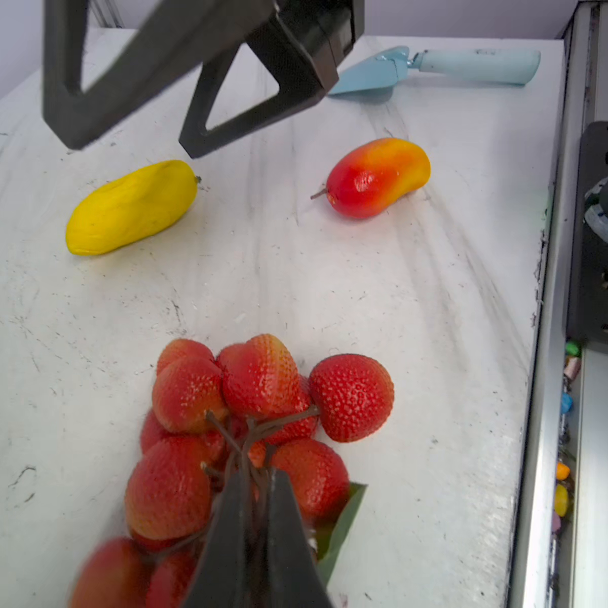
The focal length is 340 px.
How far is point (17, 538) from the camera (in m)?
0.21
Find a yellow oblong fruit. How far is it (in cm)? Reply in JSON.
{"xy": [137, 205], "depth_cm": 28.2}
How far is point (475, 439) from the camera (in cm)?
19.1
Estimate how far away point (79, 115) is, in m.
0.11
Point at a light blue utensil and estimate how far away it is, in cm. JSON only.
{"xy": [508, 66], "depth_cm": 32.2}
